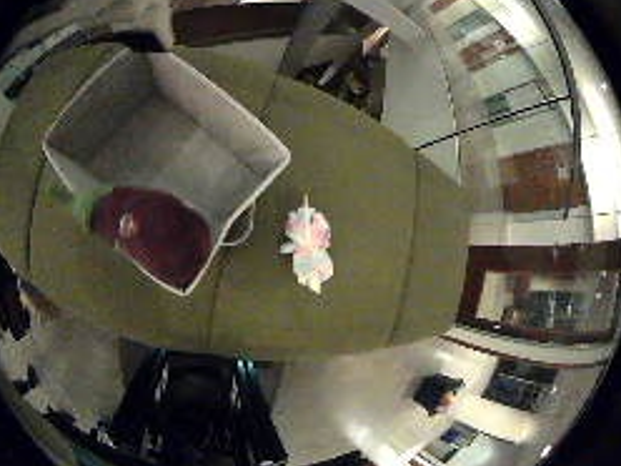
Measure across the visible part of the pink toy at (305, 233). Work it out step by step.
Actual size ≈ 15.4 cm
Endpoints: (303, 204), (309, 289)
Size in the image = √((309 − 303)² + (289 − 204)²) = 85 px
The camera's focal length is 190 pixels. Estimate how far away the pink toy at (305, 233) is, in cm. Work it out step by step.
Depth = focal length × actual size ÷ size in the image = 190 × 15.4 ÷ 85 = 34.4 cm
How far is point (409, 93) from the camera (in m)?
2.667
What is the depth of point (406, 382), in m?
1.261
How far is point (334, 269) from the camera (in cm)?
45.2
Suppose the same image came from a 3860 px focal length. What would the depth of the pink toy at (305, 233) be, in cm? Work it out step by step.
Depth = focal length × actual size ÷ size in the image = 3860 × 15.4 ÷ 85 = 699.3 cm
